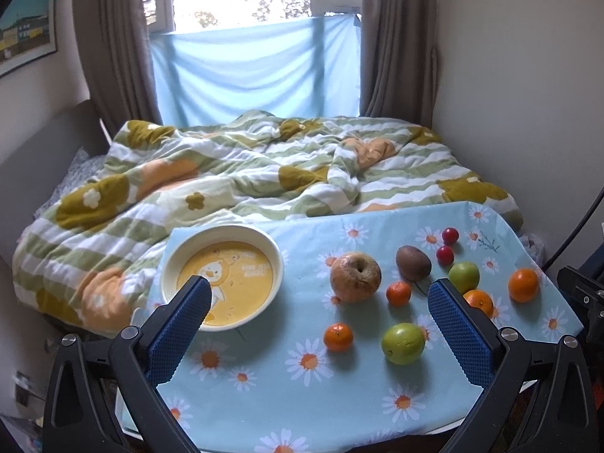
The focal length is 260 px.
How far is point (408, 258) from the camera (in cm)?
37.5
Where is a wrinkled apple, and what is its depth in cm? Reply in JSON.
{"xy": [355, 277], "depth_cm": 31.9}
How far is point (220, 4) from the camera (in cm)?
108.3
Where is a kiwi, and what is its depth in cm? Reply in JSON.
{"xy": [413, 263], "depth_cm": 36.7}
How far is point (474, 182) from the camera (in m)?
0.716
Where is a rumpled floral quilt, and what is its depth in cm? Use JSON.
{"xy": [239, 175], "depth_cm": 88.0}
